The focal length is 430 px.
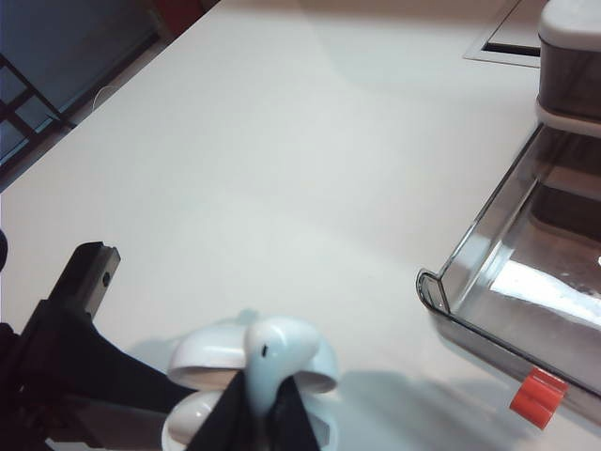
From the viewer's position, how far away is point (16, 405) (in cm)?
13.4

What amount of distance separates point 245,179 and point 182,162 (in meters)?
0.108

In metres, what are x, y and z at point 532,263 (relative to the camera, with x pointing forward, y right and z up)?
(0.293, 0.155, -0.027)

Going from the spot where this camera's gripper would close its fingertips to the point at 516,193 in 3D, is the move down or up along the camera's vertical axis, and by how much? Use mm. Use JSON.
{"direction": "up", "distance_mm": 55}

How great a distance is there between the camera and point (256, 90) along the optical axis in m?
0.550

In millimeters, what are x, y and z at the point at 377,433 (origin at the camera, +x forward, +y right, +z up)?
(263, 44, -128)

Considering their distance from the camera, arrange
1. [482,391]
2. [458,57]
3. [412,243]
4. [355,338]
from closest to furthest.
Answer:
1. [482,391]
2. [355,338]
3. [412,243]
4. [458,57]

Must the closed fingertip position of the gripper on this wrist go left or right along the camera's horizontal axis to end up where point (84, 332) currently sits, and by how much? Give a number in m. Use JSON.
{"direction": "left", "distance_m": 0.060}

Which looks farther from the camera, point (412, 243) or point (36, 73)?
point (36, 73)

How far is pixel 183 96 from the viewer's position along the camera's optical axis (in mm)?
610

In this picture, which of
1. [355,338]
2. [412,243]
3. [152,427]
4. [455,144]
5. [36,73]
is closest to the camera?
[152,427]

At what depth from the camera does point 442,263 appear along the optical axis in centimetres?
31.5

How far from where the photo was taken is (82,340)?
133 millimetres

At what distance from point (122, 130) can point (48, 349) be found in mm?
548

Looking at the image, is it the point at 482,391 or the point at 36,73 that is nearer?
the point at 482,391

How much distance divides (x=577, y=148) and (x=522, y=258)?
0.263ft

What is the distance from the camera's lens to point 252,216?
0.415 meters

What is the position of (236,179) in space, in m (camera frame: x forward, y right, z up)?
(0.457, -0.075, 0.047)

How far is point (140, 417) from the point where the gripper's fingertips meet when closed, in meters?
0.062

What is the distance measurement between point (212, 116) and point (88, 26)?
2455 millimetres

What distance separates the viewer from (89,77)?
8.435 feet

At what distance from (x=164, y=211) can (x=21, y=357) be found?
13.73 inches

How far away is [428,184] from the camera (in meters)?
0.364

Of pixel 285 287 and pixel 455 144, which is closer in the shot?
pixel 285 287

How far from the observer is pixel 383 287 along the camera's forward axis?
0.321 m

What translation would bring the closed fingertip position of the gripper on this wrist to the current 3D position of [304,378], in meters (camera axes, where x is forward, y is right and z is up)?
(0.004, 0.009, 0.001)

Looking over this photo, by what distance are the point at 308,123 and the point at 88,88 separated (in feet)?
8.472
